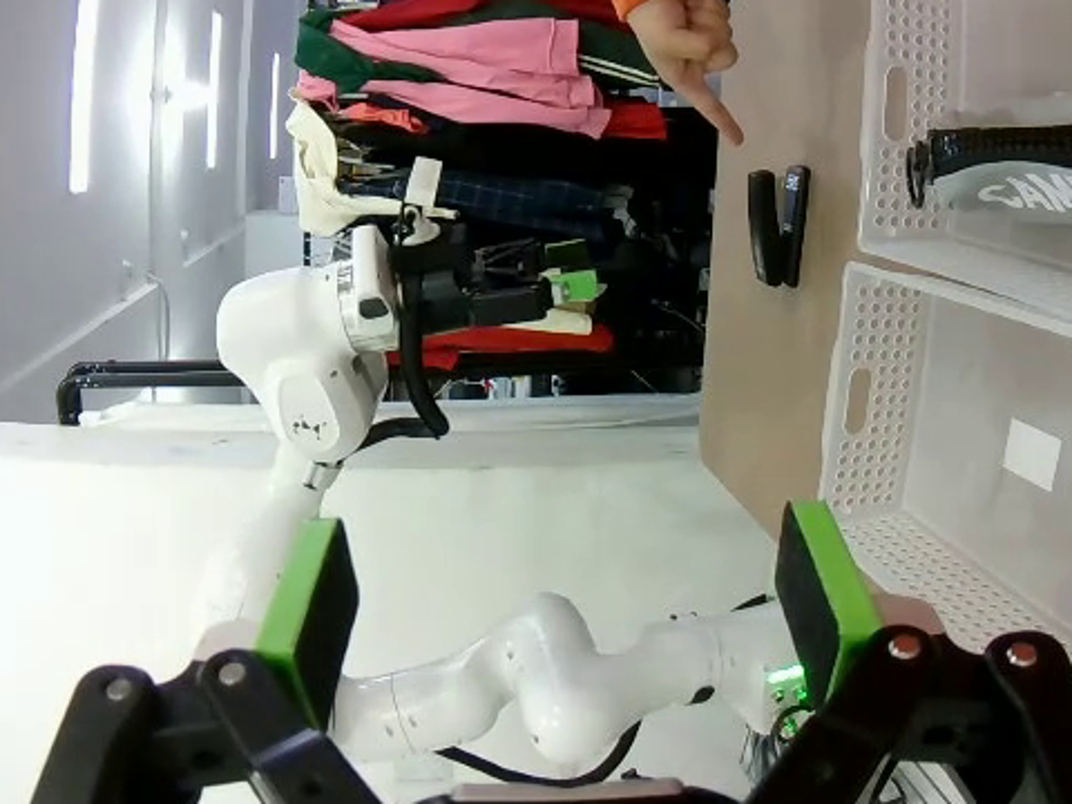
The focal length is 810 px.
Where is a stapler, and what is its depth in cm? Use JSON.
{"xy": [780, 228], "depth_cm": 77.9}
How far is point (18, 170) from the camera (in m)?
2.34
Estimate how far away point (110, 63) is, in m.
3.13
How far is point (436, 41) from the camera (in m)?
1.75
